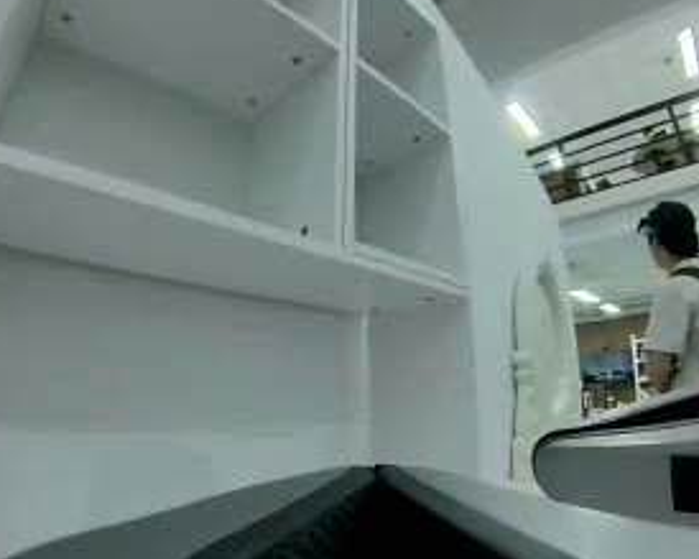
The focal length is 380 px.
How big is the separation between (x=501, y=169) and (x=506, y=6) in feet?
13.306

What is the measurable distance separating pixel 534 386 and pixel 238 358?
3.729 feet

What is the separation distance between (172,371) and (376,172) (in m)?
0.587

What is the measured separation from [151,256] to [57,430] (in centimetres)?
25.2

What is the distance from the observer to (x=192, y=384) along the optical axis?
542mm

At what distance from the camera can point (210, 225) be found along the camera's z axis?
1.152 feet

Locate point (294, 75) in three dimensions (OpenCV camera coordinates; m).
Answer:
(-0.091, -0.329, 0.581)

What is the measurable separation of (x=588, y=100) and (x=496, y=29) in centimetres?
160.4

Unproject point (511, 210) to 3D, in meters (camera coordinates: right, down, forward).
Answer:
(0.704, -0.304, 1.586)

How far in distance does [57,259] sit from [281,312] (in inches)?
14.23

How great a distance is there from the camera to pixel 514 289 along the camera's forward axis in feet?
4.699

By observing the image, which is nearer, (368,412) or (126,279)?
(126,279)

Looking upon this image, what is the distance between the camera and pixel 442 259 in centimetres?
69.0

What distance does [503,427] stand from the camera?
3.856 ft

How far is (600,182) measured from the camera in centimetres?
401.1

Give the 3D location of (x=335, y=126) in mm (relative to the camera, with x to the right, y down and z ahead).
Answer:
(-20, -205, 498)

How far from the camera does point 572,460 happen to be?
0.397ft

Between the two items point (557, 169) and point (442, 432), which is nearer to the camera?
point (442, 432)

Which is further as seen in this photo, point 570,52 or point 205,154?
point 570,52

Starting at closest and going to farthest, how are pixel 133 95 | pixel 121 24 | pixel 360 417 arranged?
pixel 121 24 → pixel 133 95 → pixel 360 417

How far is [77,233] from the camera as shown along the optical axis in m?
0.362

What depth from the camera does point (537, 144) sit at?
16.725ft

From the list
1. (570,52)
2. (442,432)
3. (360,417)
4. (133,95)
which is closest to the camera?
(133,95)
